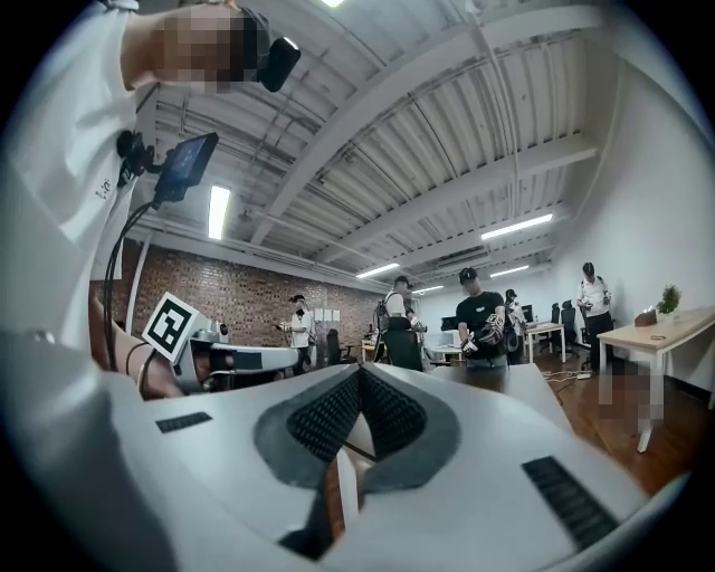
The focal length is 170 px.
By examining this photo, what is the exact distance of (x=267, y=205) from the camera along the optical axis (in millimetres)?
2169

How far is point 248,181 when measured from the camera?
1869 millimetres

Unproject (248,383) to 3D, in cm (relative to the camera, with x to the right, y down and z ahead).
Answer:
(-14.6, 13.4, 18.1)

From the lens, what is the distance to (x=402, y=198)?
239.2cm

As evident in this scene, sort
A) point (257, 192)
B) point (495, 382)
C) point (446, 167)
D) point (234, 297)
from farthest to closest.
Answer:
point (234, 297), point (257, 192), point (446, 167), point (495, 382)

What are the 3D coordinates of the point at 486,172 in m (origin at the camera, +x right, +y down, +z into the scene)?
(1.597, -1.379, 1.604)

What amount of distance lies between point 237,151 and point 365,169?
1.57 metres

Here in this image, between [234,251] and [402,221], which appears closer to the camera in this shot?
[402,221]

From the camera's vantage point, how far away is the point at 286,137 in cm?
139.4

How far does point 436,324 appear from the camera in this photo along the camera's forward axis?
5539 millimetres

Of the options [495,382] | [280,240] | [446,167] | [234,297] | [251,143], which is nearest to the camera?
[495,382]

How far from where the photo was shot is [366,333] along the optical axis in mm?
5219

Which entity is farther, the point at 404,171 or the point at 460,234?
the point at 460,234

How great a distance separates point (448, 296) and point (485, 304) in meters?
4.65

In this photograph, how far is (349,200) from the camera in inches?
96.48

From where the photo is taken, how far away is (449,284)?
5.25 metres

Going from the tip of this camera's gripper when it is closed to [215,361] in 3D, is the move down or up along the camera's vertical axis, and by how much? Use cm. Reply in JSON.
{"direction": "down", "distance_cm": 4.0}

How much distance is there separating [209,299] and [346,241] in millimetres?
2890

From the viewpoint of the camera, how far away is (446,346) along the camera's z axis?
2.34 meters

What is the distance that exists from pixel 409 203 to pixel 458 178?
0.79 metres

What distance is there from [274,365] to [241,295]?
361.1cm

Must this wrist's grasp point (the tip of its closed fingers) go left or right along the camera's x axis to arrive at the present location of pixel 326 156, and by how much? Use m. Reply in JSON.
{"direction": "left", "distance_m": 0.295}

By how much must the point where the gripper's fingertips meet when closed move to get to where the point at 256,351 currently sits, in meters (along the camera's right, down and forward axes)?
(-0.112, 0.027, 0.064)

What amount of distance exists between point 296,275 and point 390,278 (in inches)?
120.81

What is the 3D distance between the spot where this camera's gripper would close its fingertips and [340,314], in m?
4.66

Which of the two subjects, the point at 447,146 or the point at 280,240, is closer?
the point at 447,146

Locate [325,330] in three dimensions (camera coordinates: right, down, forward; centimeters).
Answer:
(-85.9, 122.7, 421.9)
